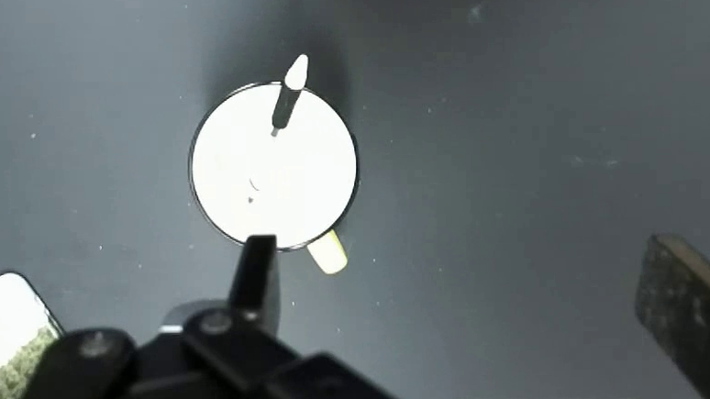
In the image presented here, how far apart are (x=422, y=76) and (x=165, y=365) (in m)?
0.38

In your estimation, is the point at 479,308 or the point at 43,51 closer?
the point at 43,51

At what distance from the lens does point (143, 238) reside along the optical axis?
1.492ft

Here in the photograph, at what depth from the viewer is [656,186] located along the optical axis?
0.50 metres

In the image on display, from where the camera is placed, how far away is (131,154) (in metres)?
0.44

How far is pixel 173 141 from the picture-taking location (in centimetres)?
44.6

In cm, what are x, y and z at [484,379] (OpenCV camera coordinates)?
(9.7, 13.4, 50.9)

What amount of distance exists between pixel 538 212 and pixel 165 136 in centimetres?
26.8

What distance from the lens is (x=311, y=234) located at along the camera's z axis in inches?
15.01

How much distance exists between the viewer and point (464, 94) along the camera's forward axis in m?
0.47

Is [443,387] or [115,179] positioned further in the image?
[443,387]

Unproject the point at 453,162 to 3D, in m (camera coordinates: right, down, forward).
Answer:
(0.069, -0.026, 0.477)

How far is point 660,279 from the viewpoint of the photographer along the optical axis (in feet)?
0.51

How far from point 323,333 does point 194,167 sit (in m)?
0.18

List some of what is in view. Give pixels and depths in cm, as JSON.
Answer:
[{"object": "pen", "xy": [288, 103], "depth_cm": 36.3}]

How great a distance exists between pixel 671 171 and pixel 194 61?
351 mm

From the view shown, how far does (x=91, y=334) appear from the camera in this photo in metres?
0.11

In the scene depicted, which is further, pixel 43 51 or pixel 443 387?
pixel 443 387
